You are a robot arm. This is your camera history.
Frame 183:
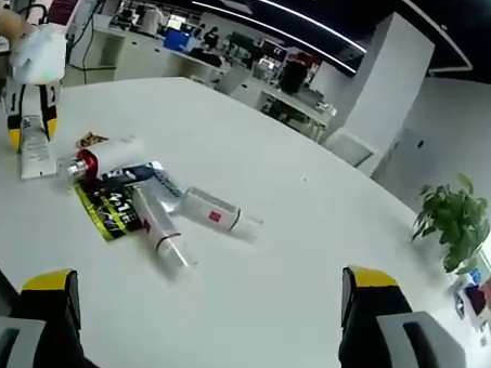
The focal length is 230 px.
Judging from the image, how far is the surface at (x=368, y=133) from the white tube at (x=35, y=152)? Roughly 306.6 cm
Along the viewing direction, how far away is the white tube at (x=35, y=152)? Roughly 22.5 cm
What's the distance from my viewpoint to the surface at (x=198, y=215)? Roughly 32.8 cm
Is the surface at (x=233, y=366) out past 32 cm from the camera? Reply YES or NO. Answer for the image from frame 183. NO
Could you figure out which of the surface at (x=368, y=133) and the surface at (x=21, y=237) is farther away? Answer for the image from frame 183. The surface at (x=368, y=133)
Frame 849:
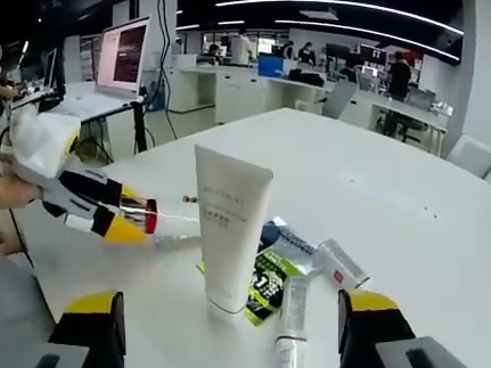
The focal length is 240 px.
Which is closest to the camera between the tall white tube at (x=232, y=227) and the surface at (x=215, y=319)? The tall white tube at (x=232, y=227)
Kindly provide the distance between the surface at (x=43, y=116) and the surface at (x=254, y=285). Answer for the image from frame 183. Roughly 39.8 cm
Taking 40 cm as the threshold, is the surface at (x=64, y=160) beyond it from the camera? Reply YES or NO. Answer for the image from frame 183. NO
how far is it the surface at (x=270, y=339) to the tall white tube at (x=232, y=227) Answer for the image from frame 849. Roughly 15.0 cm
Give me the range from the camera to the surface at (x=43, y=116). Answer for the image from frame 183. Roughly 24.0 cm
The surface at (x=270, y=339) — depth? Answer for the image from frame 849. Roughly 21.6 cm
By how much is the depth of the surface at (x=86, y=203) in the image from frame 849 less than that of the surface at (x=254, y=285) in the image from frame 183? 5.1 cm
